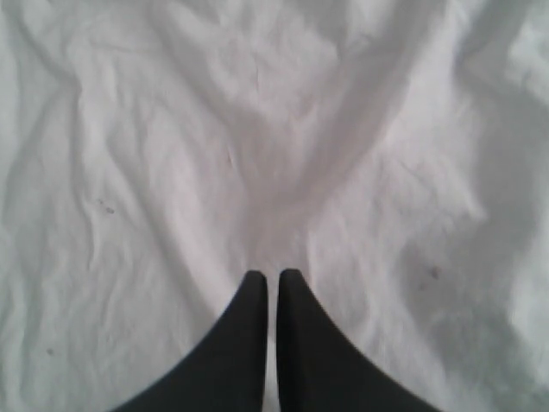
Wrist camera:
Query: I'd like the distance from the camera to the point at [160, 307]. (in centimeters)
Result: 25.4 cm
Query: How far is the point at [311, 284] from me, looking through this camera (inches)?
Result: 8.4 in
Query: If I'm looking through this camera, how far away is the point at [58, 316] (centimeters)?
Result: 29.0 cm
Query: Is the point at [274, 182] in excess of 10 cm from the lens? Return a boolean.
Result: True
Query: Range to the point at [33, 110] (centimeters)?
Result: 27.7 cm
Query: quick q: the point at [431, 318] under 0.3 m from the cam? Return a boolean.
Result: True
